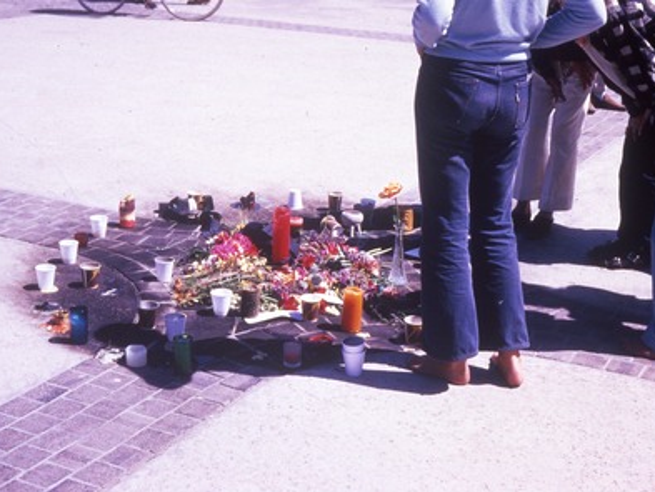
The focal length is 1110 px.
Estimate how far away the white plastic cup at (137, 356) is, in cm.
485.5
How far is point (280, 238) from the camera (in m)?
6.078
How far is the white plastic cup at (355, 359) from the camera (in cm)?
486.3
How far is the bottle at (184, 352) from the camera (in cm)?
478.5
